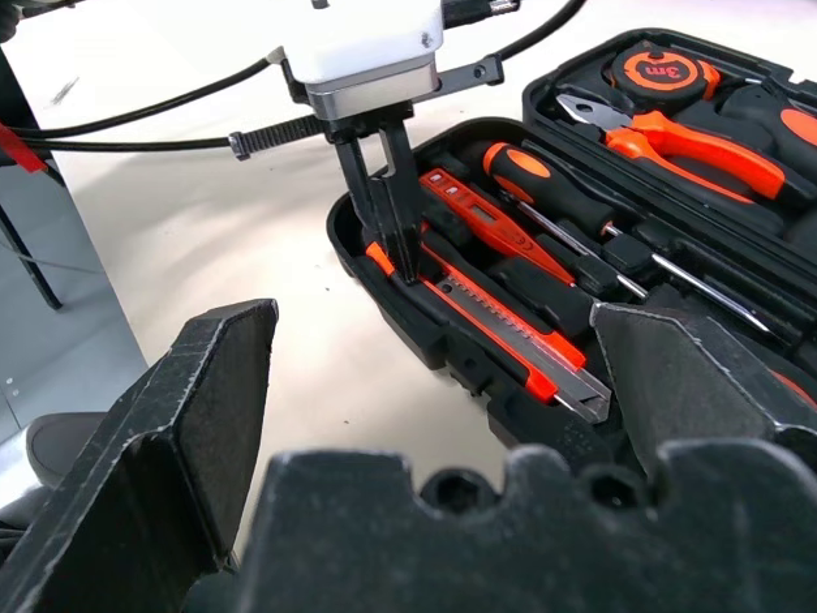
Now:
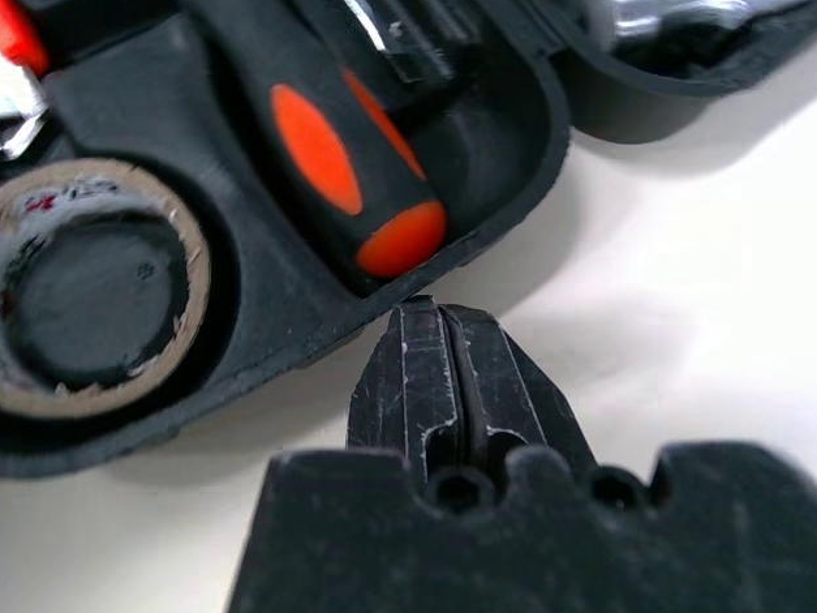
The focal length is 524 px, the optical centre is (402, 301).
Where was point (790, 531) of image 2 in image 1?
on the gripper
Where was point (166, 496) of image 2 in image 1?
out of view
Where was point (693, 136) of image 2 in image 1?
out of view
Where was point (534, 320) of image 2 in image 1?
out of view
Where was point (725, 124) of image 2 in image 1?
out of view
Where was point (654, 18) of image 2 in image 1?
out of view
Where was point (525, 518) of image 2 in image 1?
on the gripper
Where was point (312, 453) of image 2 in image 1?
on the gripper
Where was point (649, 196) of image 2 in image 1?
out of view
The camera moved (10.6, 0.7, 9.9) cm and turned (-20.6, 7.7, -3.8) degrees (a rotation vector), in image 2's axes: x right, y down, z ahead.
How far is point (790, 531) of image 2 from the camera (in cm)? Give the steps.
Match in image 1: it moves with the camera, so can't triangulate
Estimated depth ≈ 5.4 cm
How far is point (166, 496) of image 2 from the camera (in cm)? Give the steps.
Match in image 1: out of view, so can't triangulate
Estimated depth ≈ 11.3 cm
